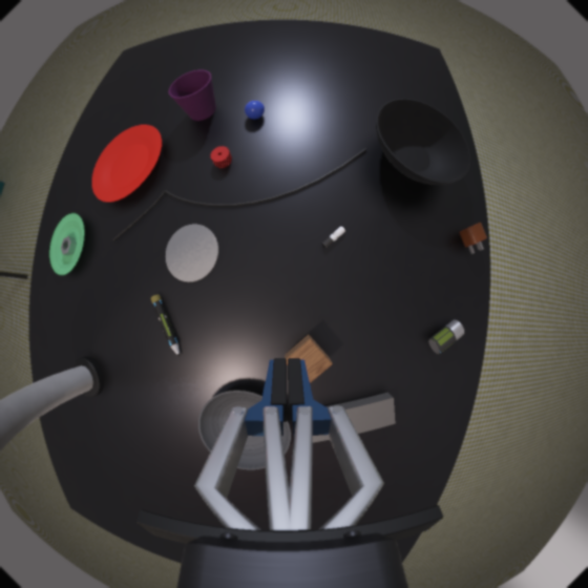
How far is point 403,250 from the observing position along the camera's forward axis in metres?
0.400

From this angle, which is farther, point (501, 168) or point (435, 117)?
point (501, 168)

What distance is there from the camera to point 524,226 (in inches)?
39.43

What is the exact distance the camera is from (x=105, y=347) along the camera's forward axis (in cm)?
40.0

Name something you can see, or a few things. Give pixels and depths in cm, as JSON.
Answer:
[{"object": "battery", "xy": [333, 237], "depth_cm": 39.2}, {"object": "coaster", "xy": [191, 253], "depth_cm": 40.0}, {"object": "gear", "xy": [222, 156], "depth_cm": 38.6}, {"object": "block", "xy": [368, 414], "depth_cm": 36.3}, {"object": "cube", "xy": [311, 357], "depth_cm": 34.6}, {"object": "marker", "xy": [165, 323], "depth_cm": 38.4}]

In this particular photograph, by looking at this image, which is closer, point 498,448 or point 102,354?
point 102,354

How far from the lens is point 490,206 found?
1008 mm

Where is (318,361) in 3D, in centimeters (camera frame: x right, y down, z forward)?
(3.5, 9.7, 34.5)

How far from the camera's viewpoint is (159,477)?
388 mm

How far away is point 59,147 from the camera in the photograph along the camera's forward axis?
1.069m

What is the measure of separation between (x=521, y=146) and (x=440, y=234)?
1.777m

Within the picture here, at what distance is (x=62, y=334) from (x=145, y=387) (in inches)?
10.85

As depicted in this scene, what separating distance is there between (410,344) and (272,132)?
46.9 cm

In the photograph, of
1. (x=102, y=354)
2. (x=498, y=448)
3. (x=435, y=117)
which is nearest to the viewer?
(x=435, y=117)

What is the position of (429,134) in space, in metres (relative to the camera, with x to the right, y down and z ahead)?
(0.281, -0.329, 0.387)

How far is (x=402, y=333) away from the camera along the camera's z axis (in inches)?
15.54

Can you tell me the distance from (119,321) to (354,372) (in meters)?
0.449

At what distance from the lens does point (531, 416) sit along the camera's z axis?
3.129 ft
